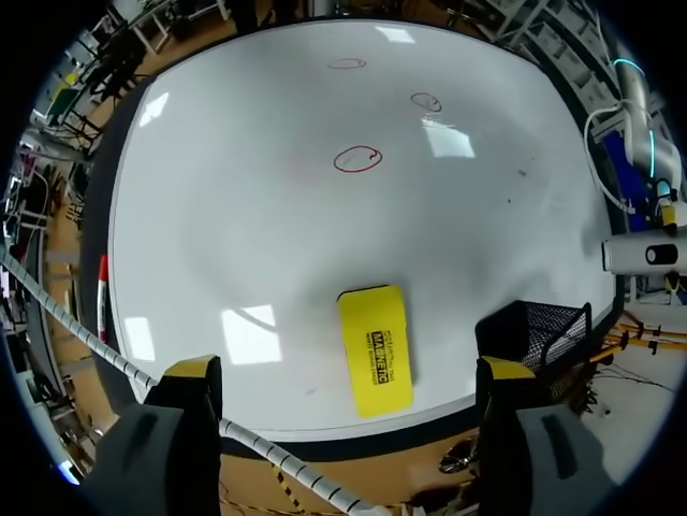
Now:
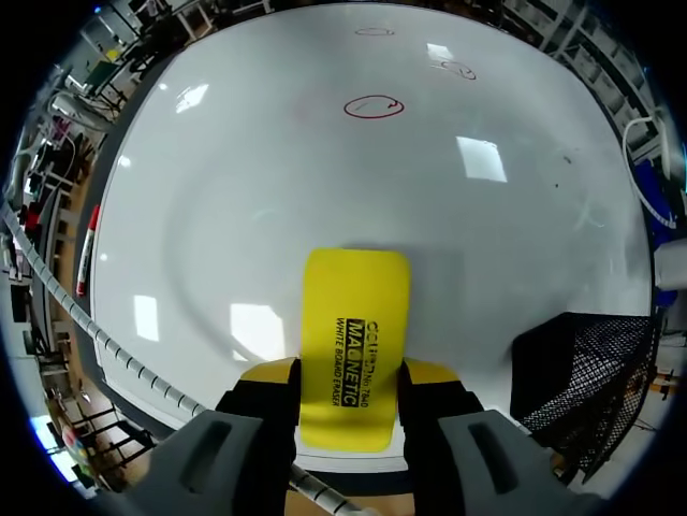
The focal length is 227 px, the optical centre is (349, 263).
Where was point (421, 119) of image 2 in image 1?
[396, 166]
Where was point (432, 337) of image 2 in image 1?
[418, 331]
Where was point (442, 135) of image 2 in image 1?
[417, 177]
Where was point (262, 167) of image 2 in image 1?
[277, 224]
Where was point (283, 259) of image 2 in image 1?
[311, 295]
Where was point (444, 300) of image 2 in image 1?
[423, 306]
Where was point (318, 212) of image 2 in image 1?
[329, 258]
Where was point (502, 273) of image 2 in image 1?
[463, 281]
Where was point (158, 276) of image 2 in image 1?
[201, 321]
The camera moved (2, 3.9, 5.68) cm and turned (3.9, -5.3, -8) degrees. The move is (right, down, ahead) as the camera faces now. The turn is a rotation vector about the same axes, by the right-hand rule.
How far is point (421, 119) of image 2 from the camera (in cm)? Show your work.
Same point in image 1: (396, 166)
Lens distortion: too large to triangulate
Depth by eye ≈ 14.0 cm
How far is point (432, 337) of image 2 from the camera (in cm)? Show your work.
Same point in image 1: (418, 331)
Lens distortion: too large to triangulate
Depth by eye ≈ 12.3 cm
